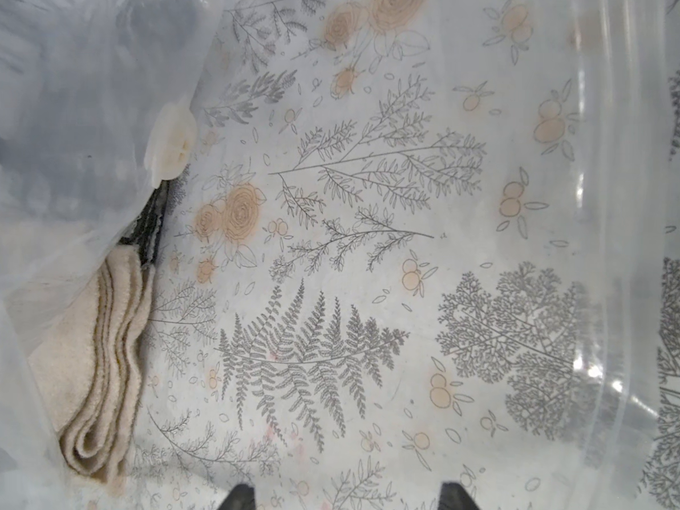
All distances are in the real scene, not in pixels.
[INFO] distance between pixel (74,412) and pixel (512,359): 0.375 meters.
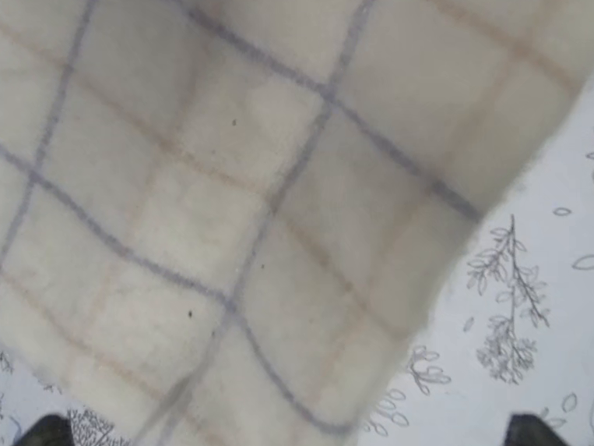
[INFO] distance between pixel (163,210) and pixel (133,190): 0.010 meters.
